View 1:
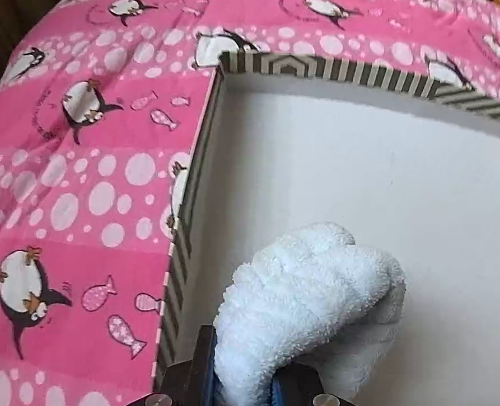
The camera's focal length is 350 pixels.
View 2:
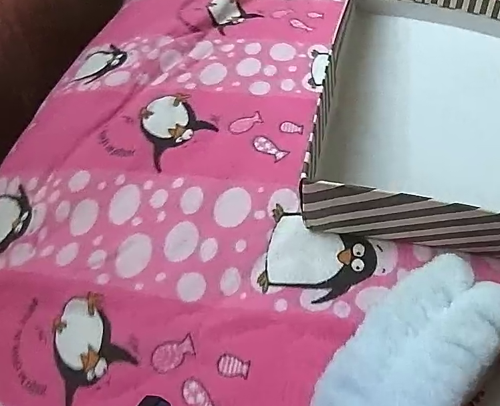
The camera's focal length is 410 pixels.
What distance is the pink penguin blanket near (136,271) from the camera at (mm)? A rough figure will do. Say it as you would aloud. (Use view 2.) One hundred ninety-three millimetres
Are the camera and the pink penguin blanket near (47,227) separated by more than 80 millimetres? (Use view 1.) Yep
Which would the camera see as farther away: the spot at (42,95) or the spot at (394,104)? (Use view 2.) The spot at (42,95)
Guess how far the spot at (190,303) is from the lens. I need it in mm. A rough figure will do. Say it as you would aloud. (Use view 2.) One hundred seventy-nine millimetres
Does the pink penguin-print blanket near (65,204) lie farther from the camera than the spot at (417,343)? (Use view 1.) Yep
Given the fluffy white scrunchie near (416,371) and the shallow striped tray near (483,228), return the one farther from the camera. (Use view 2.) The shallow striped tray
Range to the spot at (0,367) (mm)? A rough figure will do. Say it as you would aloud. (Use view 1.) One hundred thirty-two millimetres
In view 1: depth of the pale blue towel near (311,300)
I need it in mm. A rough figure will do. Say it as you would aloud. Eighty-eight millimetres
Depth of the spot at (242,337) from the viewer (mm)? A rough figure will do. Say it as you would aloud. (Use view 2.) One hundred sixty-six millimetres
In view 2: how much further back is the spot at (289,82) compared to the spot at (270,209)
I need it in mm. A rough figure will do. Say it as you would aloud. Sixty-two millimetres
